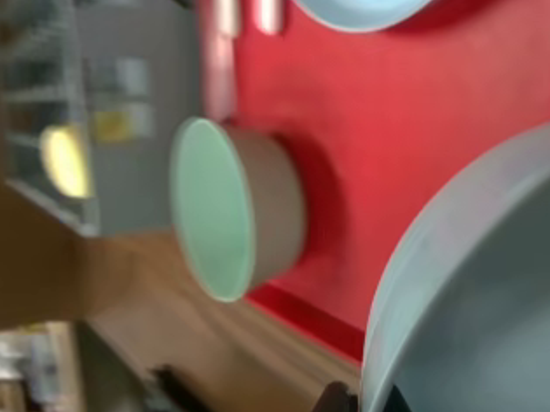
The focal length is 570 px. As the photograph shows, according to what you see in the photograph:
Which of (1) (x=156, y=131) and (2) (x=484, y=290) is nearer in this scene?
(2) (x=484, y=290)

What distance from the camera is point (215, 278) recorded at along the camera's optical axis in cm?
40.3

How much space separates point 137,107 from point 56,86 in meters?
0.362

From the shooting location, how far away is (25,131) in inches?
32.59

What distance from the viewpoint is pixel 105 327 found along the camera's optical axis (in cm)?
92.4

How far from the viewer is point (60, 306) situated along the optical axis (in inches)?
40.66

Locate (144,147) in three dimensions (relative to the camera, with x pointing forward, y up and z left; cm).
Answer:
(44.2, 4.4, 9.5)

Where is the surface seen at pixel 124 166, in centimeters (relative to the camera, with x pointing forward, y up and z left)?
(43.8, 2.9, 10.8)

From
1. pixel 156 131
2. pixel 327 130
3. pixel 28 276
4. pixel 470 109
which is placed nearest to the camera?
pixel 470 109

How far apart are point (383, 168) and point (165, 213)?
0.719 ft

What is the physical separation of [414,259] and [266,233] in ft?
0.758

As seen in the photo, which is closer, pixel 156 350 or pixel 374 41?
pixel 374 41

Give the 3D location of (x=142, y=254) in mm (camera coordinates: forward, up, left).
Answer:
(696, -56, 152)

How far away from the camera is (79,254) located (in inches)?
39.77

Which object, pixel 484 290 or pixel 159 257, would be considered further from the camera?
pixel 159 257

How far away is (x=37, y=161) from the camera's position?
0.832m

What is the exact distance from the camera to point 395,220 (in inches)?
11.36

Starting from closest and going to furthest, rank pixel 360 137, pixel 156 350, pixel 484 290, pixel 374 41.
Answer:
pixel 484 290
pixel 374 41
pixel 360 137
pixel 156 350

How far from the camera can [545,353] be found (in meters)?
0.128

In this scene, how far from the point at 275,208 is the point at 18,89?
0.614m

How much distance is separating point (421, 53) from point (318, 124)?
3.72 inches

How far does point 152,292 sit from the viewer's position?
68.5 centimetres

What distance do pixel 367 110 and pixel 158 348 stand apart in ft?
1.627
